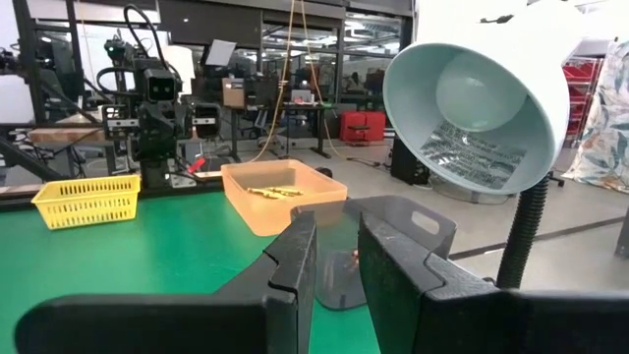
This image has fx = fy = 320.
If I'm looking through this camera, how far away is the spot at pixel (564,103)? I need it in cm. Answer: Approximately 18.5 cm
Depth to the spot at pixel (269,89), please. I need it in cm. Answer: Approximately 387.0 cm
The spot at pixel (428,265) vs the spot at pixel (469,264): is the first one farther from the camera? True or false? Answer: False
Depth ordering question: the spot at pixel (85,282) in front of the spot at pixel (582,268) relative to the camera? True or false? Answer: True
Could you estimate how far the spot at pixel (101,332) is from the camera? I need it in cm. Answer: Approximately 3.4 cm
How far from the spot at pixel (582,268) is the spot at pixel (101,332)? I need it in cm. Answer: Approximately 272.3 cm
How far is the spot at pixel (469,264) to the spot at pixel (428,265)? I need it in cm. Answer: Approximately 228.0 cm
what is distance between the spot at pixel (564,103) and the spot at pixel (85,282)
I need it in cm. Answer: Approximately 50.8 cm
